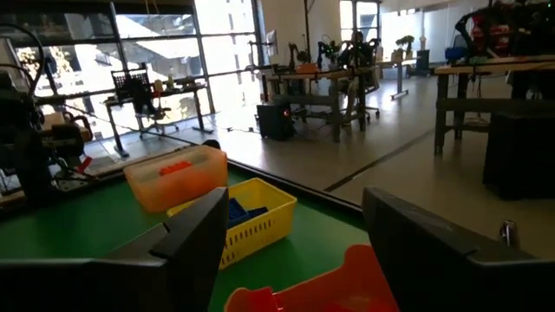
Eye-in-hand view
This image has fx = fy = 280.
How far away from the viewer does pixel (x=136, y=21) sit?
About 13.8 feet.
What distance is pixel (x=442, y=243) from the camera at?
Depth: 0.2 feet.
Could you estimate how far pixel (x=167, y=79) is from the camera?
It's roughly 14.4 feet from the lens.
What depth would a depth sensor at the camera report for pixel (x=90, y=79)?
Pixel (x=90, y=79) sits about 13.0 feet away.
